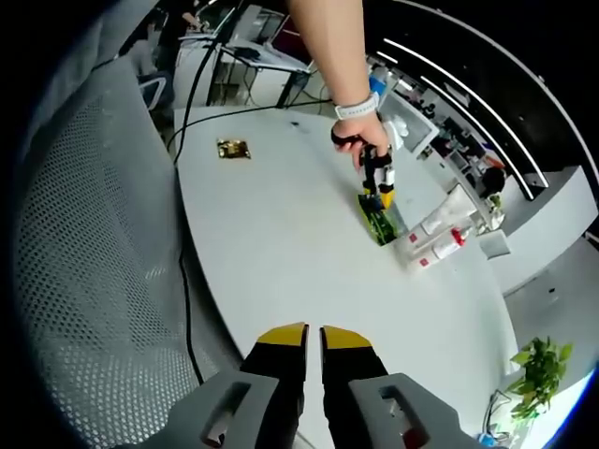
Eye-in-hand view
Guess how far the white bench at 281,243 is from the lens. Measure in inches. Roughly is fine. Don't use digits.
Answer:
Eleven inches.
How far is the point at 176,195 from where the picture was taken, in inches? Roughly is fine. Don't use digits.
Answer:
Ten inches.
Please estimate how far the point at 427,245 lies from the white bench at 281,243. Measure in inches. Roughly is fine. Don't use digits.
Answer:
Ten inches.
